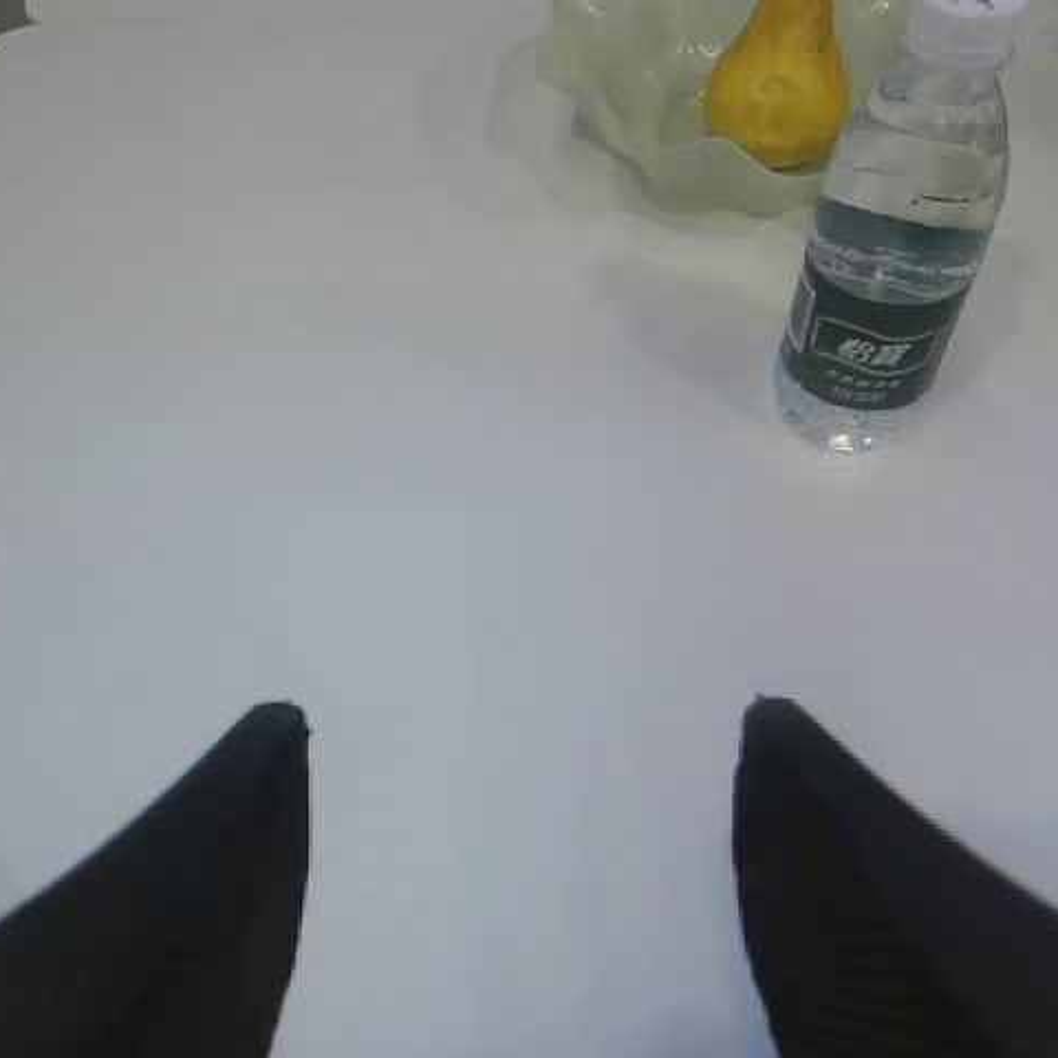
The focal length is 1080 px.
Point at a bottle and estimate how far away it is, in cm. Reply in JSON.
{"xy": [920, 166], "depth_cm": 33.7}
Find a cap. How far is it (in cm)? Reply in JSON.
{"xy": [977, 45], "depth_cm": 30.9}
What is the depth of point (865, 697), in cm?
36.3
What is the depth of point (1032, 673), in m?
0.368
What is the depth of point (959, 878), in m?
0.082
